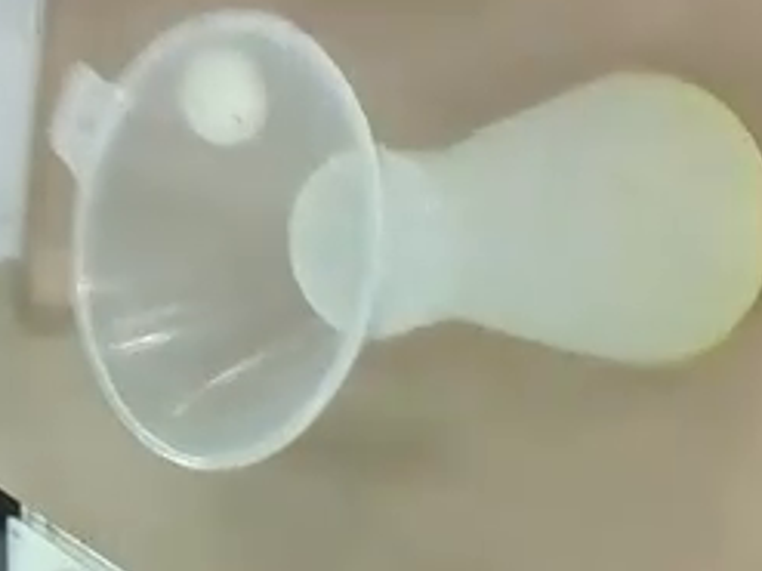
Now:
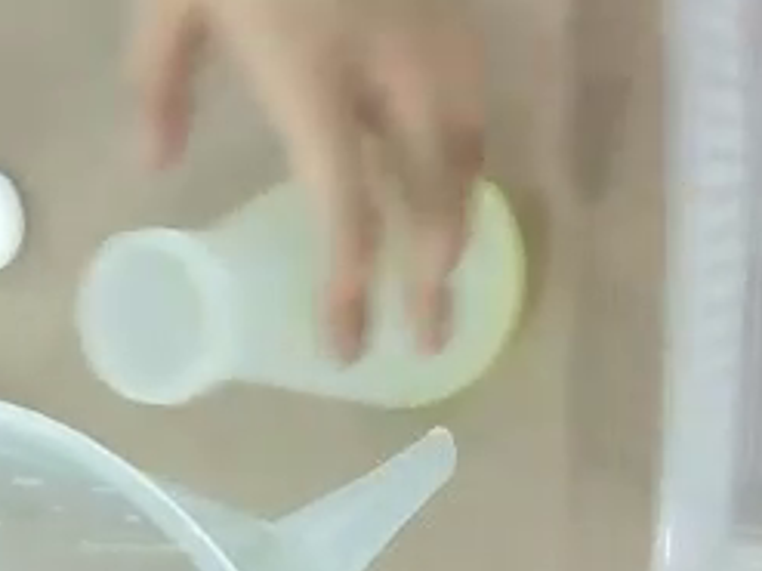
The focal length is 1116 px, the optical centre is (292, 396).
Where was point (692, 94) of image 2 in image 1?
out of view
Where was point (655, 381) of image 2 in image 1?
out of view
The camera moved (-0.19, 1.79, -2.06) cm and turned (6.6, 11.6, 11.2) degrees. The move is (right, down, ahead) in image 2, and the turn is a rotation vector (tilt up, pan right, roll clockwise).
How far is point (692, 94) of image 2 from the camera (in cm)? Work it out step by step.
In image 1: out of view, so can't triangulate
Estimated depth ≈ 29.9 cm
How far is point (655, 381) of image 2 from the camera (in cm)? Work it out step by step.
In image 1: out of view, so can't triangulate
Estimated depth ≈ 39.4 cm
